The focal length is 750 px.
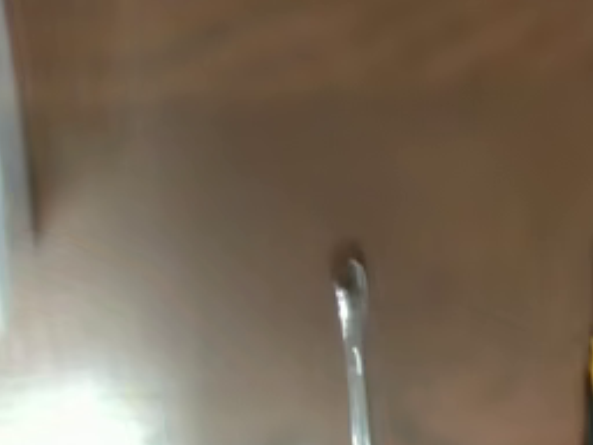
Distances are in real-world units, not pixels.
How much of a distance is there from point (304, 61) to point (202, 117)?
0.059 metres

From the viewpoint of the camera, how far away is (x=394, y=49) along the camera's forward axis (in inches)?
15.21

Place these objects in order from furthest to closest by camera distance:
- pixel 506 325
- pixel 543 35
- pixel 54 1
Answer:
1. pixel 506 325
2. pixel 543 35
3. pixel 54 1

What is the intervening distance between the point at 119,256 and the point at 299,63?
0.136 metres

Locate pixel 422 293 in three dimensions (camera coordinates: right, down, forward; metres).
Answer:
(0.069, 0.038, 0.411)

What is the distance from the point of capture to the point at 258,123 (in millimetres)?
387

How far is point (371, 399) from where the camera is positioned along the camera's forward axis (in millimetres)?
419

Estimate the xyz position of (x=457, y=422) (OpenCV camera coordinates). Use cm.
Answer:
(9.1, 11.3, 42.6)

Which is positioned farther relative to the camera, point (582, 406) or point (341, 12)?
point (582, 406)

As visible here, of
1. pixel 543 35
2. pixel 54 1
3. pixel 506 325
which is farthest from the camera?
pixel 506 325

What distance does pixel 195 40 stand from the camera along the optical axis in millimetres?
376

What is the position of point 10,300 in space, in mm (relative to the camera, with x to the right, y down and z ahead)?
(-147, 40, 390)

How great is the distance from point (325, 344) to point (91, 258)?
0.132 m

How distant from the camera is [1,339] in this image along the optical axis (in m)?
0.393

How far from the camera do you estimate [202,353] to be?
405 mm

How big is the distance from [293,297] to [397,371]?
7.2cm

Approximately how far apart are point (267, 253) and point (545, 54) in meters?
0.181

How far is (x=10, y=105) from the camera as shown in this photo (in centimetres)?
37.3

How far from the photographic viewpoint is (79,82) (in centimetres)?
37.4

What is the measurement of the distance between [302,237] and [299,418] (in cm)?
10.1

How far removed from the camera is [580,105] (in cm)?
40.1

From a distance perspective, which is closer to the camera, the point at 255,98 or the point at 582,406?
the point at 255,98

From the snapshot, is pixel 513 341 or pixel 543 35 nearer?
pixel 543 35
